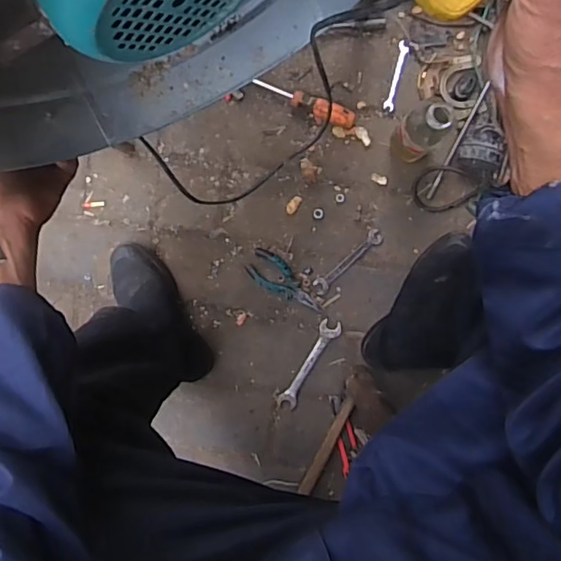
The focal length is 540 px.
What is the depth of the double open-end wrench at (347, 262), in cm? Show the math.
Opposite edges: (315, 291), (380, 231)
Real span parallel to the image plane: about 15.1 cm
Apparent span = sqrt((380 - 315)^2 + (291 - 231)^2) = 88 px
Depth = focal length * real span / apparent span = 540 * 15.1 / 88 = 92.7 cm
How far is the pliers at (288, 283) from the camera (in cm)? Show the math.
Opposite edges: (245, 267), (321, 308)
Real span parallel to the image plane: about 14.9 cm
Apparent span = sqrt((321 - 245)^2 + (308 - 267)^2) = 86 px
Depth = focal length * real span / apparent span = 540 * 14.9 / 86 = 93.6 cm
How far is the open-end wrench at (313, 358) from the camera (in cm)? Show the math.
Opposite edges: (339, 321), (289, 407)
Real span parallel to the image plane: about 17.4 cm
Apparent span = sqrt((339 - 289)^2 + (407 - 321)^2) = 99 px
Depth = focal length * real span / apparent span = 540 * 17.4 / 99 = 94.9 cm
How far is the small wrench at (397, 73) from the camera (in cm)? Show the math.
Opposite edges: (405, 40), (386, 113)
Real span parallel to the image plane: about 12.6 cm
Apparent span = sqrt((405 - 386)^2 + (113 - 40)^2) = 75 px
Depth = focal length * real span / apparent span = 540 * 12.6 / 75 = 90.7 cm
